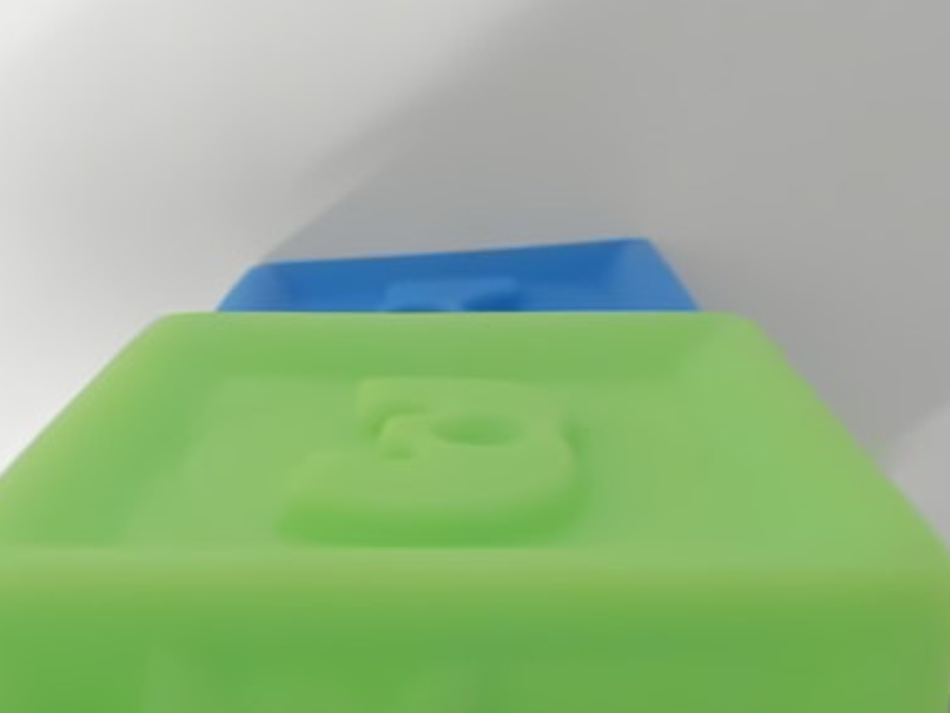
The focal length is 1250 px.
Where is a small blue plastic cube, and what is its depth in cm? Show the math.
Pixel: (602, 276)
Edges: (246, 274), (674, 274)
Size in pixels = 674 - 246 = 428 px
Real size: about 5.5 cm
Distance = focal length * real size / size in pixels = 1250 * 5.5 / 428 = 16.1 cm
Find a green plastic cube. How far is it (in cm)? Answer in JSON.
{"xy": [426, 647], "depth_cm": 7.2}
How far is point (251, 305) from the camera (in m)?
0.151
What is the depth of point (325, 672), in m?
0.073
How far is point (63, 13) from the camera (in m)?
0.156
